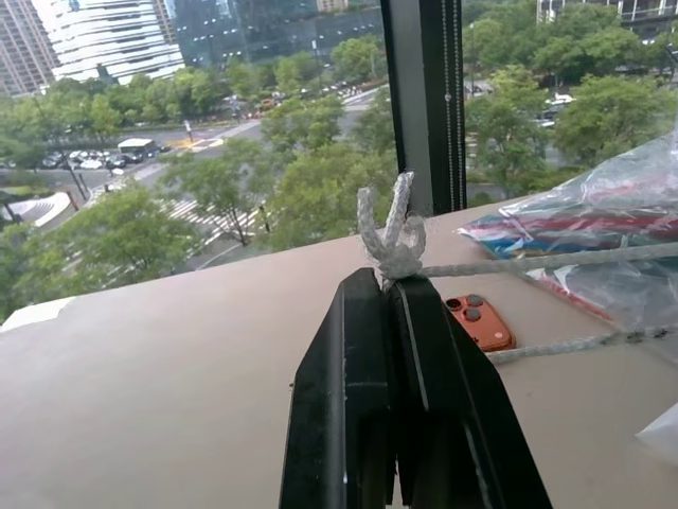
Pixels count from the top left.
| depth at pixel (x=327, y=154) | 110.2cm |
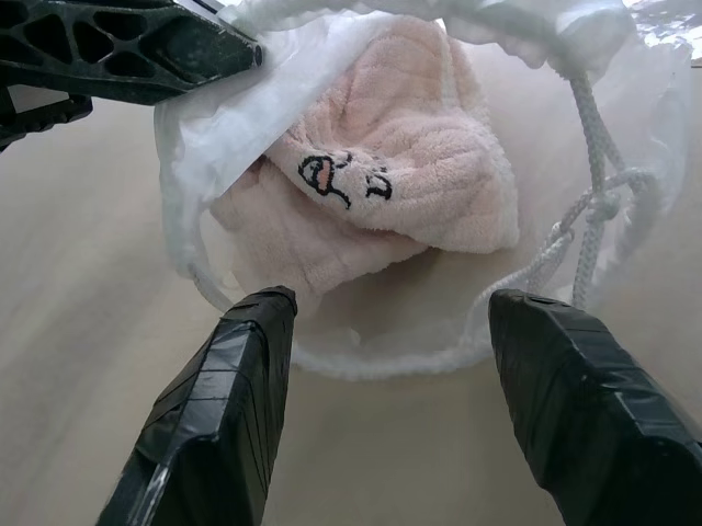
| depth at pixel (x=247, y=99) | 11.4cm |
